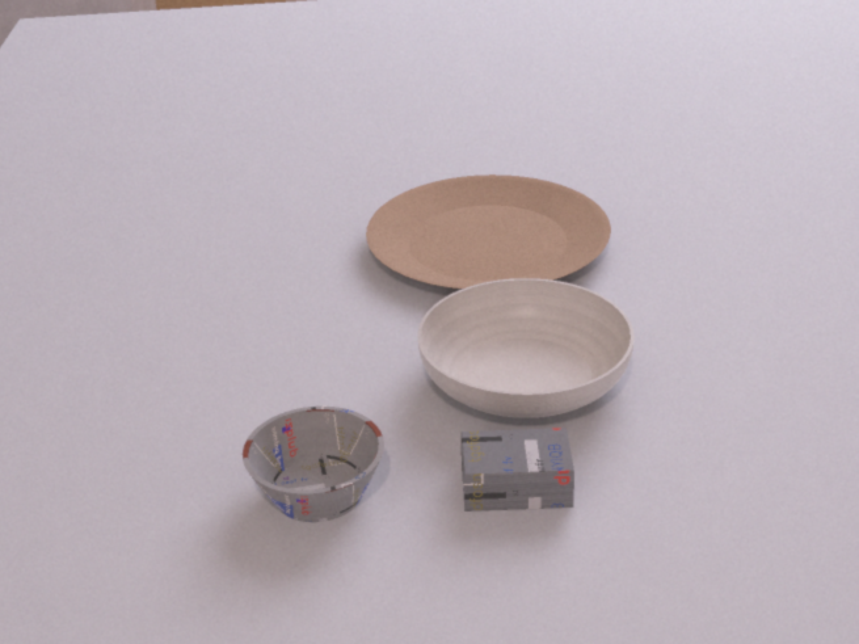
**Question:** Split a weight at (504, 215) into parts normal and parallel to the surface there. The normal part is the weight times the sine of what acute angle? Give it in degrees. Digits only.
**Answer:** 90

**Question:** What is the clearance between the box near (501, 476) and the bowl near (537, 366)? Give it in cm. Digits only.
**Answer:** 1.8

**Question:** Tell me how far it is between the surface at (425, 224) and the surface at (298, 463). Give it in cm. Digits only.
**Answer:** 27.2

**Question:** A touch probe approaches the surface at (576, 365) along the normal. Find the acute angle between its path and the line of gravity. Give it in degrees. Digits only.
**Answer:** 0

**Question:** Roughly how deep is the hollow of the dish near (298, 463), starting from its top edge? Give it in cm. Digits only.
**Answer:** 2.4

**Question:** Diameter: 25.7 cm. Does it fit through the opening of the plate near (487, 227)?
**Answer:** no

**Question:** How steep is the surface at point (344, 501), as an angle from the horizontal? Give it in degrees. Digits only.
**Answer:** 66

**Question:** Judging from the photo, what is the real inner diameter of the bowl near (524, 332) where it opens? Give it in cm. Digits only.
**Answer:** 11.6

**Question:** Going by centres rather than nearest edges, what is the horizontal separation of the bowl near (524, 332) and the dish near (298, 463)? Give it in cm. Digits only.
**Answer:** 14.6

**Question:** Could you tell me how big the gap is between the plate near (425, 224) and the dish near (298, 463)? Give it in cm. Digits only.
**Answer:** 15.7

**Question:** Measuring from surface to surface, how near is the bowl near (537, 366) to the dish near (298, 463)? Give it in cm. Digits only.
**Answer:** 5.1

